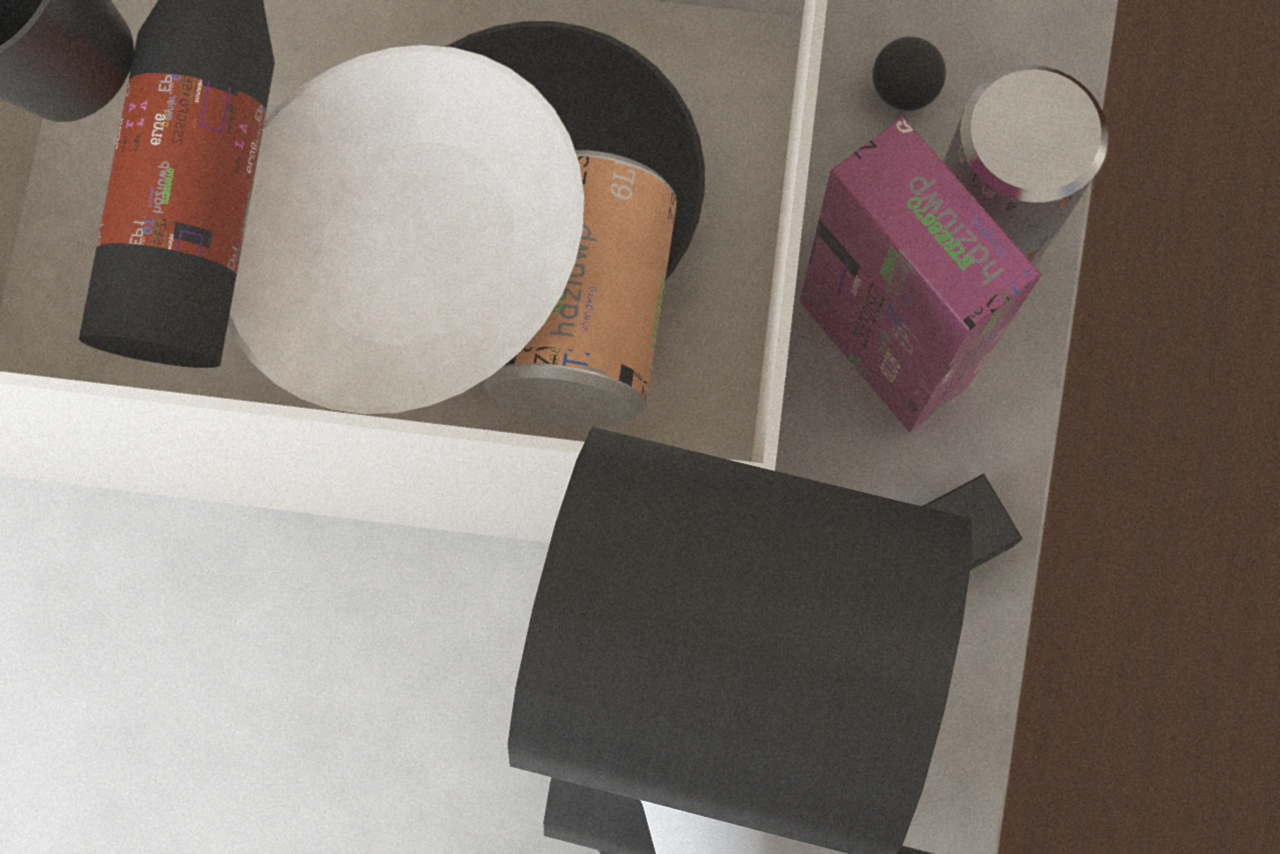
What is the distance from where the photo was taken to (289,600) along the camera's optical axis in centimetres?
85.7

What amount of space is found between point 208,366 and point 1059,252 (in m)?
0.43

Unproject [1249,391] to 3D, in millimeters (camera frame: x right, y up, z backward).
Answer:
(600, 35, -1710)

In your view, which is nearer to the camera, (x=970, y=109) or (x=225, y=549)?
(x=970, y=109)

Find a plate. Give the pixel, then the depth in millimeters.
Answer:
(404, 230), 790 millimeters

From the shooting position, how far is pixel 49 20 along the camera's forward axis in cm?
68.6

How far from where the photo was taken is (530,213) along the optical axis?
30.44 inches

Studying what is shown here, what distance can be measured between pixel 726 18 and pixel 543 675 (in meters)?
0.57

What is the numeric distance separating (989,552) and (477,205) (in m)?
0.29

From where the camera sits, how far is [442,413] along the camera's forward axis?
2.870 feet

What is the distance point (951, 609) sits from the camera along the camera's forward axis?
0.43 meters

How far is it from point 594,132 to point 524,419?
0.508 ft

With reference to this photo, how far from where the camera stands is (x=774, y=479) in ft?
1.50

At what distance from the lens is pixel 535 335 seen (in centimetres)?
75.7

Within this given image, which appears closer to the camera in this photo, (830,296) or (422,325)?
(422,325)

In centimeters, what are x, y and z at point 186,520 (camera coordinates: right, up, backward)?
(-22.6, -4.7, -86.8)

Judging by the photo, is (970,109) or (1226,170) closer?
(970,109)

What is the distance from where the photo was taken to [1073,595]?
1.67 m
